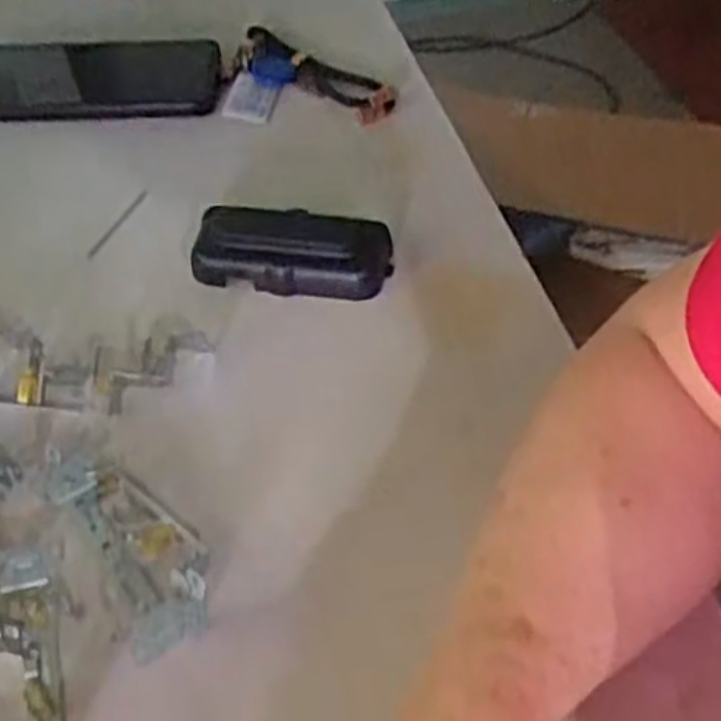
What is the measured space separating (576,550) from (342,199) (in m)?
0.289

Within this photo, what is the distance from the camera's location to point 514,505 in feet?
1.194

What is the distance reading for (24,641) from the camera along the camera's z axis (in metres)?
0.384

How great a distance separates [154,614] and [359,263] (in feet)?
0.742

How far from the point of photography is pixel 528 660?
1.009 ft

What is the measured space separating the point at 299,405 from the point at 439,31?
6.900 ft

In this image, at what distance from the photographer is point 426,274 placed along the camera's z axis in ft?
1.764

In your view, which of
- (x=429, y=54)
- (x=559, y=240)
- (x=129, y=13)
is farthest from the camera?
(x=429, y=54)

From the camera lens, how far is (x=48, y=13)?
734 mm

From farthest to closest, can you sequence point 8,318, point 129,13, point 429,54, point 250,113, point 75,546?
point 429,54 → point 129,13 → point 250,113 → point 8,318 → point 75,546

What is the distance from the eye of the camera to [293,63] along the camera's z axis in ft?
2.234

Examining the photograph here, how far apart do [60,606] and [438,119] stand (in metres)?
0.380

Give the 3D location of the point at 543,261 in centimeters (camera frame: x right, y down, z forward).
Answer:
(21.4, -11.6, 111.2)

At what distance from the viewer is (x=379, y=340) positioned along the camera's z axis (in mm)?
509

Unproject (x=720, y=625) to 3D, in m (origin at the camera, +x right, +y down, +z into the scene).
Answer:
(0.147, 0.108, 0.381)

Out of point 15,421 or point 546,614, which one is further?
point 15,421

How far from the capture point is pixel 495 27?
2502mm

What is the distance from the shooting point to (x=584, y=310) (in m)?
1.111

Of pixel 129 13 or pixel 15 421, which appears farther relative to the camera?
pixel 129 13

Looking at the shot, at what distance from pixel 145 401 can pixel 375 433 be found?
11.5 cm

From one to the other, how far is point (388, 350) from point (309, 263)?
6.6 cm

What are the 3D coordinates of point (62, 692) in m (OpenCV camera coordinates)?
(-0.118, 0.132, 0.376)

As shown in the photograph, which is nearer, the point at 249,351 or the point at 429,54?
the point at 249,351
